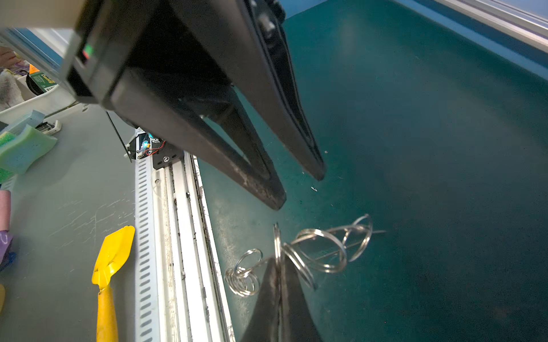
Operator: Measured from the camera, is the point at (342, 173) farther than the point at (64, 216)? True or false?
Robot: false
Operator: Measured from the camera, is the point at (82, 132) farther than the point at (80, 328)? True or false?
Robot: true
Operator: Measured from the camera, is the point at (221, 276) farther than the point at (47, 245)? True or false?
Robot: false
Operator: What's the z-distance of the point at (349, 130) from the camera?
Robot: 40.8 centimeters
Operator: Tell me the distance between the point at (47, 245) and the point at (80, 328).
Robot: 20.0 centimeters
